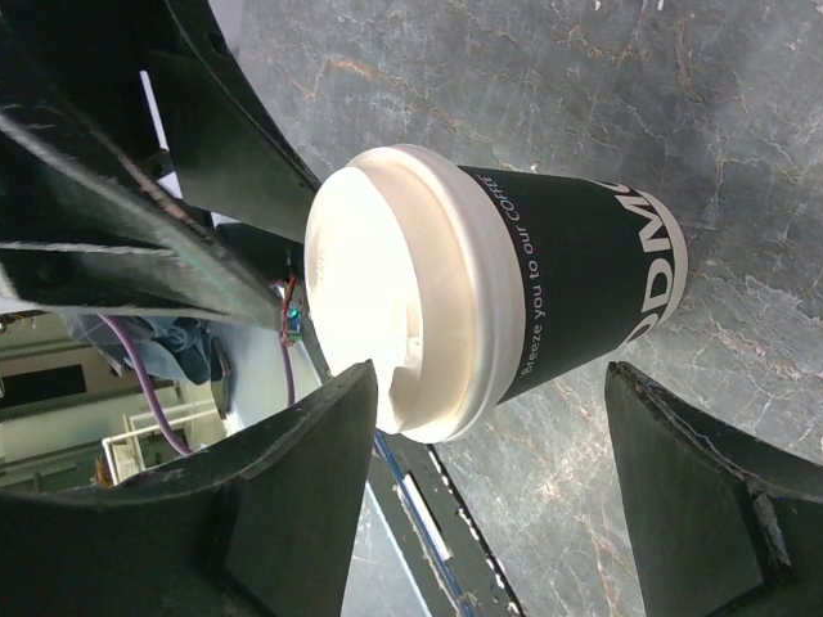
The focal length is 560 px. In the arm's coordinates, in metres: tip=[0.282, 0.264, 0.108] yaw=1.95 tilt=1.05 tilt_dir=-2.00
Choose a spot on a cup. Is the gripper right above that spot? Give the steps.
Cup: at (584, 275)
Going straight down, the gripper lands at: (490, 372)
Offset right in the picture ≈ 0.007 m
Offset up in the picture ≈ 0.024 m
Picture right, in the arm's axes = (cos(yaw), sin(yaw)) = (cos(1.95), sin(1.95)) = (-0.370, 0.929)
Picture up, in the arm's axes = (-sin(yaw), cos(yaw)) = (-0.929, -0.370)
Move = offset right × picture right + offset up × picture up = 0.007 × (-0.370, 0.929) + 0.024 × (-0.929, -0.370) = (-0.025, -0.002) m
New position = tip + move = (0.282, 0.264) + (-0.025, -0.002) = (0.257, 0.262) m
Length of the move = √((-0.025)² + (-0.002)²) = 0.025 m
Lined up (within 0.02 m)? 0.025 ≥ 0.02, so no
